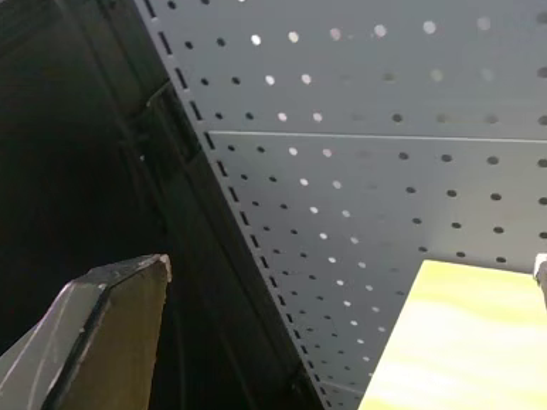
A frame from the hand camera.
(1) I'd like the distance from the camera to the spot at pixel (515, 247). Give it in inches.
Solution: ~13.2 inches.
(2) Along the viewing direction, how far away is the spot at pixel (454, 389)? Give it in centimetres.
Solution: ~29.7 centimetres.
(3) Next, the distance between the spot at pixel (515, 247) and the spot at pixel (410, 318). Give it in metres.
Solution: ~0.080 metres.
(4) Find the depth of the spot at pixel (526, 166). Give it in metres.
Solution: ~0.294 metres.
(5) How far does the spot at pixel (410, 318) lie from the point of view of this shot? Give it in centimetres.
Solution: ~35.3 centimetres.
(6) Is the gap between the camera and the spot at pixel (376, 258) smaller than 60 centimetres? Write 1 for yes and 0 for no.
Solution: 1
